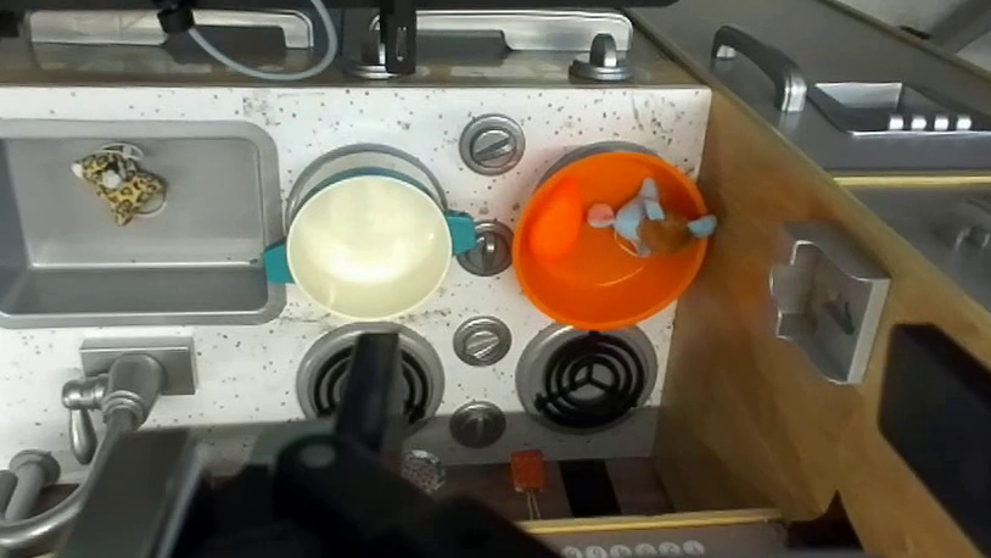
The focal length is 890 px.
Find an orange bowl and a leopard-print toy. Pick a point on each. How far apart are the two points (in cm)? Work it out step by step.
Orange bowl: at (612, 286), depth ~ 73.2 cm
Leopard-print toy: at (121, 182), depth ~ 79.2 cm
Gap in the image plane ~ 43.7 cm
Depth gap = 79.2 - 73.2 = 6.0 cm
Straight-line distance = sqrt(gap in the image plane**2 + depth gap**2) = sqrt(43.7**2 + 6.0**2) = 44.1 cm
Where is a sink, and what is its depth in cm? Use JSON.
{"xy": [121, 286], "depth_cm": 81.0}
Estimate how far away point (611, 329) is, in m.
0.79
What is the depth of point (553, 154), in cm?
73.2
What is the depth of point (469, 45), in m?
0.79
